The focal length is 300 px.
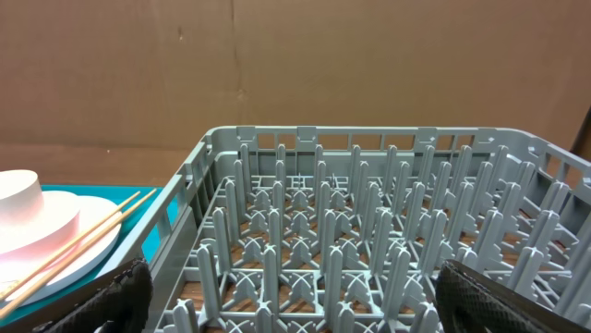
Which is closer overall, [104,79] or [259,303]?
[259,303]

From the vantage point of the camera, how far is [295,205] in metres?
0.421

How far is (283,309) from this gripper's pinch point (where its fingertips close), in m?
0.210

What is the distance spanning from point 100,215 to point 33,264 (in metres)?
0.091

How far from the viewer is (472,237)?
380 mm

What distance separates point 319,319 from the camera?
0.259 metres

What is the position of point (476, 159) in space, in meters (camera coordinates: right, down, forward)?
(0.296, -0.009, 0.481)

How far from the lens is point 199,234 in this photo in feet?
1.205

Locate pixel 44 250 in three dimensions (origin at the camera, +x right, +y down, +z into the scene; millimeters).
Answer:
(-252, 86, 301)

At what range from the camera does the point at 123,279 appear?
8.1 centimetres

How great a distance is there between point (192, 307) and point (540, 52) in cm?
67.0

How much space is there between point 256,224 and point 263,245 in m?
0.039

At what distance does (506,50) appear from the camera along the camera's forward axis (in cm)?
52.7

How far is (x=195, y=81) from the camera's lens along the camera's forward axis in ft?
1.910

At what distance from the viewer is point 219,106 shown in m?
0.601

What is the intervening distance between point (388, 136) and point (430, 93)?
12.5cm

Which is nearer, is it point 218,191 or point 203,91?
point 218,191

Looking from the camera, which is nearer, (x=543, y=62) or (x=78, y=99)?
(x=543, y=62)

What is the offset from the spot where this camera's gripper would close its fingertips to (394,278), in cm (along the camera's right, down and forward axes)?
(8.4, 5.8, 15.0)

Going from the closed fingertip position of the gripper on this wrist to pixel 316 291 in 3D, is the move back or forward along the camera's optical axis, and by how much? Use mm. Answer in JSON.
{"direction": "forward", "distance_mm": 192}

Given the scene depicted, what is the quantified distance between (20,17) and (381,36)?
664 millimetres

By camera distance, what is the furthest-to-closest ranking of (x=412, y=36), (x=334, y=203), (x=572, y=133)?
(x=572, y=133) → (x=412, y=36) → (x=334, y=203)

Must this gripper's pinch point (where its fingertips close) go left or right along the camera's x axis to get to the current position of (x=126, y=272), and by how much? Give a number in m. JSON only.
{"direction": "left", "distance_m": 0.046}

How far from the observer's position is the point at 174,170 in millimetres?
554

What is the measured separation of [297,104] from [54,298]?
18.11 inches

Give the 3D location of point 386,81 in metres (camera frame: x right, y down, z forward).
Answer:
(0.176, -0.156, 0.562)

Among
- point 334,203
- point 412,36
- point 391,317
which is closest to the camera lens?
point 391,317
